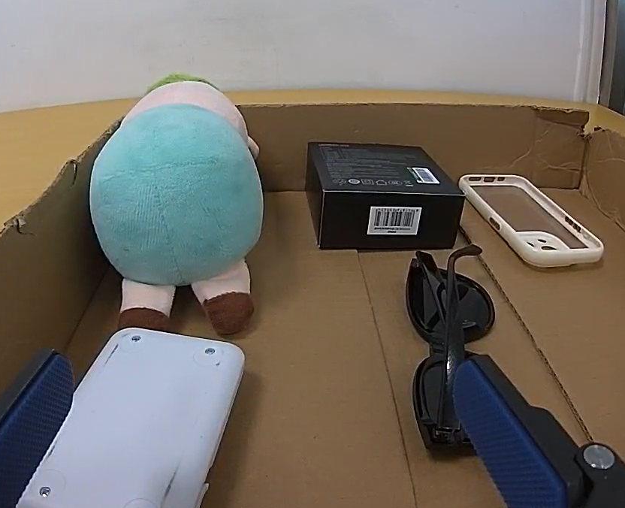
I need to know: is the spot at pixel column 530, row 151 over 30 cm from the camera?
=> Yes.
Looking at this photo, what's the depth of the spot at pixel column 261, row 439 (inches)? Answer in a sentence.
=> Relative to the camera, the spot at pixel column 261, row 439 sits at a depth of 6.9 in.
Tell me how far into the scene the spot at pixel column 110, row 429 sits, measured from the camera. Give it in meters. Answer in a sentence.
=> The distance from the camera to the spot at pixel column 110, row 429 is 0.145 m.
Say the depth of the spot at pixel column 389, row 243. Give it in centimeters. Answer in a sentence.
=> From where the picture was taken, the spot at pixel column 389, row 243 is about 30.1 cm away.
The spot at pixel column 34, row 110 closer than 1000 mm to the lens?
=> Yes.
